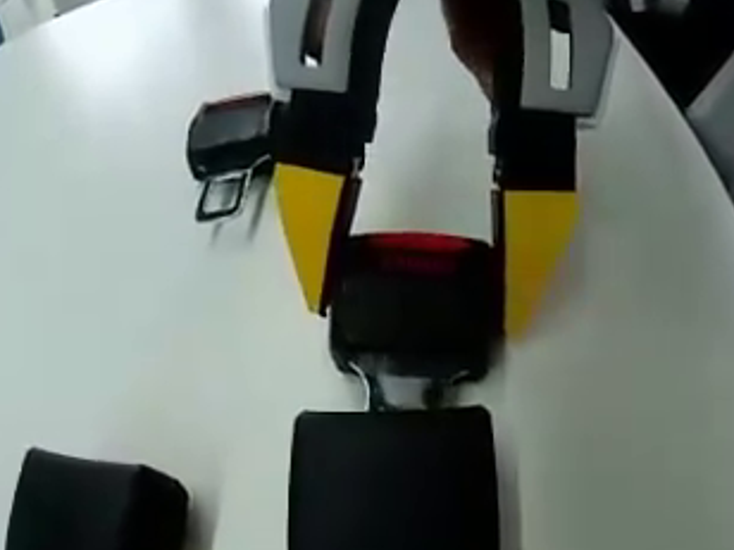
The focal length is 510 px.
Prompt: How do the spot at (635,79) and the spot at (358,534) compare, which is closer to the camera?
A) the spot at (635,79) B) the spot at (358,534)
Response: B

Prompt: Let me know the depth of the spot at (599,403).
A) 0.250 meters B) 0.153 meters
Response: B

Prompt: The spot at (39,13) is it farther from camera than the spot at (682,315)?
A) Yes B) No
Response: A

Prompt: how far is it the spot at (358,534) to the spot at (682,315)
A) 0.081 meters B) 0.283 meters C) 0.152 meters
Response: C

Prompt: How far do you reckon the spot at (327,234) is from the spot at (599,403)?
A) 0.070 meters B) 0.106 meters
Response: B

